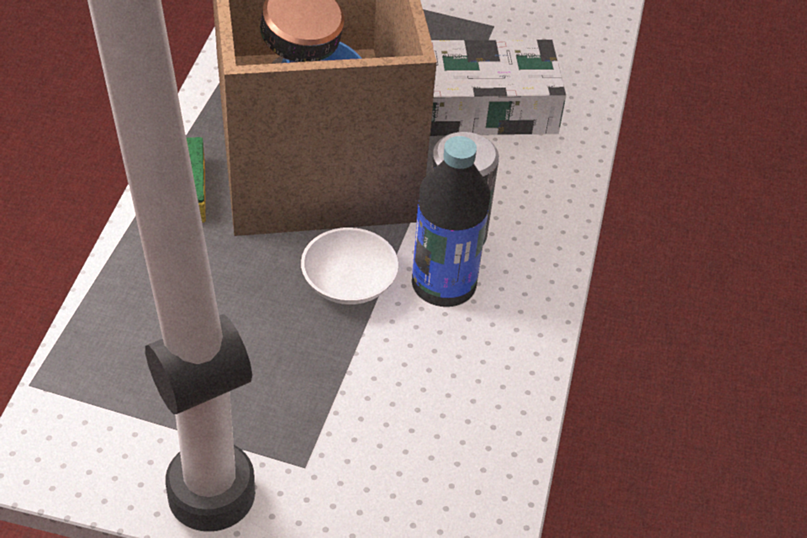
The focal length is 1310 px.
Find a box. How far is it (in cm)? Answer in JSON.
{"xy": [497, 87], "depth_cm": 146.5}
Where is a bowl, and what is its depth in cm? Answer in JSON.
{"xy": [349, 266], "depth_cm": 135.2}
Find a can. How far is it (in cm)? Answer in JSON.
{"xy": [302, 29], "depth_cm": 133.8}
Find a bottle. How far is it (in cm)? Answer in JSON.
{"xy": [450, 227], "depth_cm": 124.0}
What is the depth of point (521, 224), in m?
1.411
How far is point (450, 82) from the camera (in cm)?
146.6
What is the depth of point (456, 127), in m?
1.487
